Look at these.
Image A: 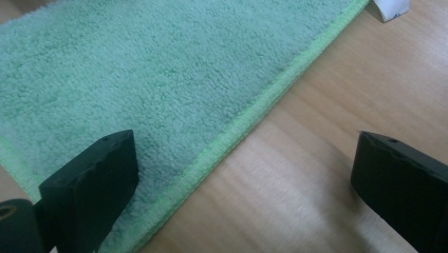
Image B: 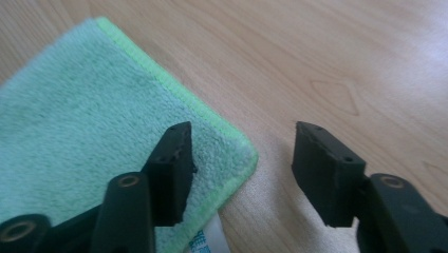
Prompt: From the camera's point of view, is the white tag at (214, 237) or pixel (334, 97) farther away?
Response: pixel (334, 97)

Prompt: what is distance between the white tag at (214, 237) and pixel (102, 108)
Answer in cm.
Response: 7.7

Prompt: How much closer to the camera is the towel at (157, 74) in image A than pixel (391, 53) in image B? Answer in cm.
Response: 3.3

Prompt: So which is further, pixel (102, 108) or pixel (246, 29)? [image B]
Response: pixel (246, 29)

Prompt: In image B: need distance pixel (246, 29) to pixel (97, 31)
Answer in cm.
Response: 9.1

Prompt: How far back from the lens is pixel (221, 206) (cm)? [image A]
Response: 9.4

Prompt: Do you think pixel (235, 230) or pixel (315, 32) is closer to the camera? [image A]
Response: pixel (235, 230)

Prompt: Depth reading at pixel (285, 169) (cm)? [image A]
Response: 10.0

